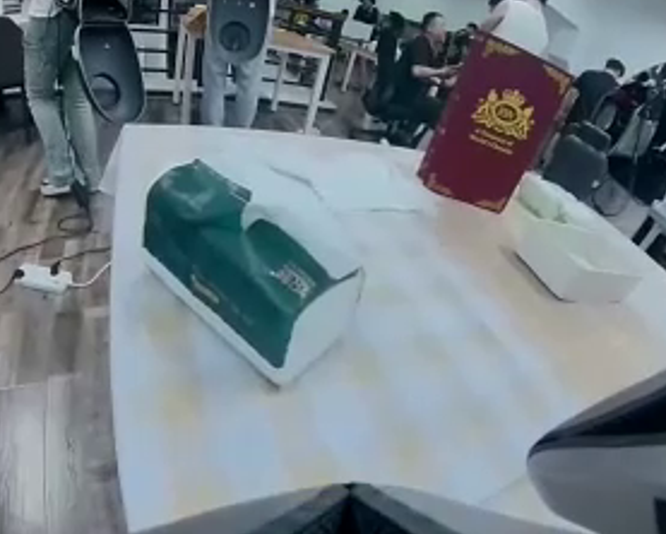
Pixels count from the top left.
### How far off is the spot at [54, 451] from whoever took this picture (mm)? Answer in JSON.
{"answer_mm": 739}

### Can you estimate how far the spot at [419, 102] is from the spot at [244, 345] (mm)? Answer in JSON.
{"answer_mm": 2699}

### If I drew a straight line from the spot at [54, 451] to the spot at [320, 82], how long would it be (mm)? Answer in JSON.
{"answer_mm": 2578}

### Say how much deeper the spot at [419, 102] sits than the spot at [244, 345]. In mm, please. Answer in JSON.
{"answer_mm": 2291}

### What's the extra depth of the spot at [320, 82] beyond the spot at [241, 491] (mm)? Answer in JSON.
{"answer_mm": 2326}

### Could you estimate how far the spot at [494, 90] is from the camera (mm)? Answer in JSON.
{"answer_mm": 516}

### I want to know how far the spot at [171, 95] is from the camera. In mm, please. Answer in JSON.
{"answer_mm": 3066}

